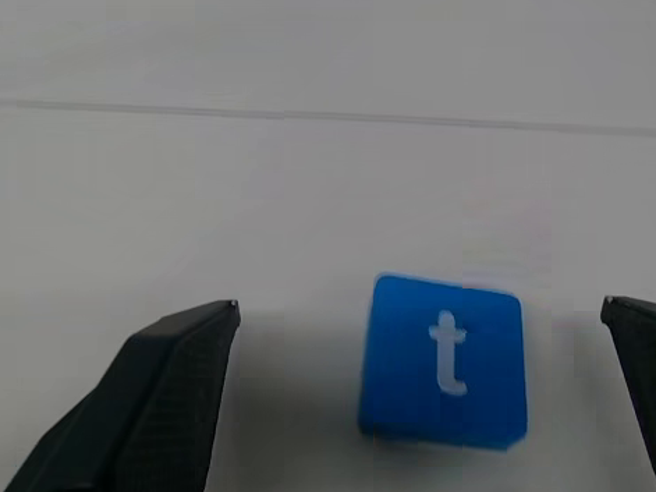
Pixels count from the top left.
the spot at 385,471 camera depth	3.8 in.
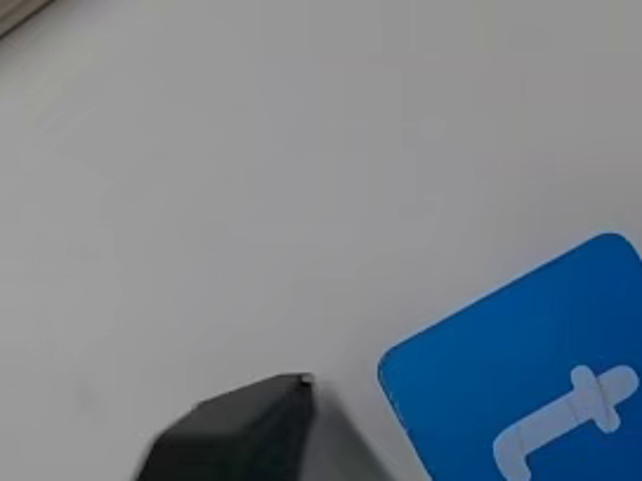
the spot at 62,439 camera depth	4.5 in.
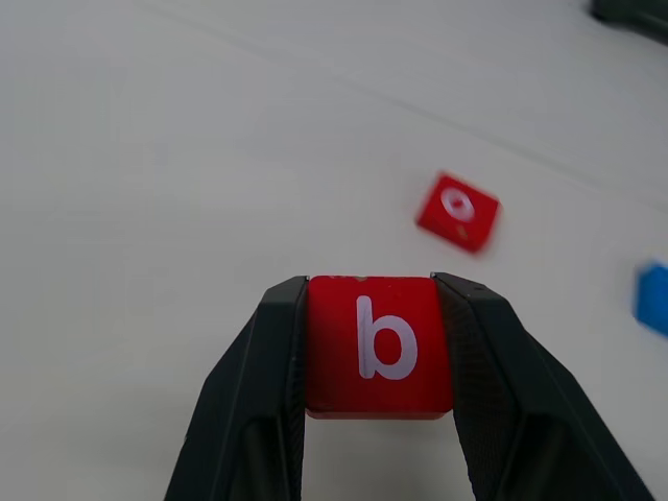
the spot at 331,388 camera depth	3.4 in.
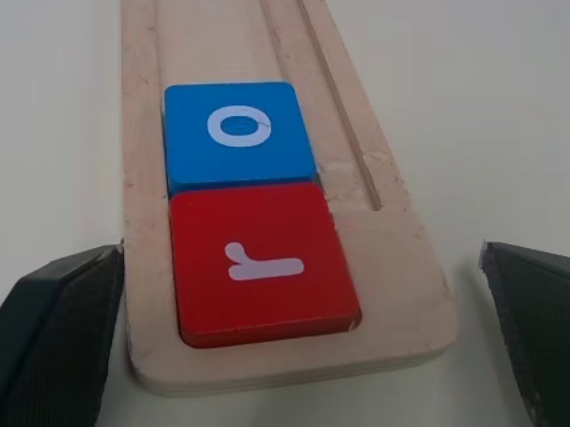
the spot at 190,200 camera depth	4.0 in.
